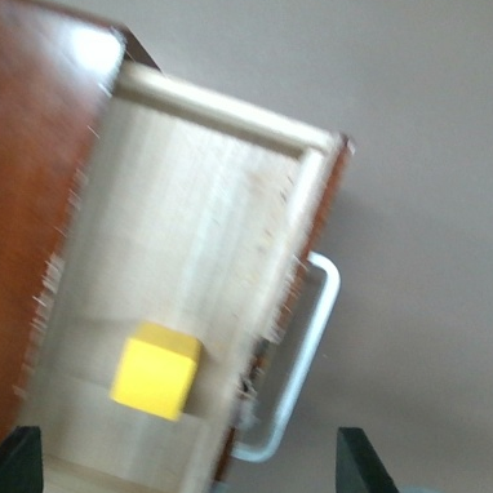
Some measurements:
Operator: In a horizontally flipped print of this photo, which half, left or right, should you tell a friend to check for the block seen at (156,371)?
Robot: right
Operator: If this image were split down the middle into two tiles, which tile would lack the block seen at (156,371), right or left?
Robot: right
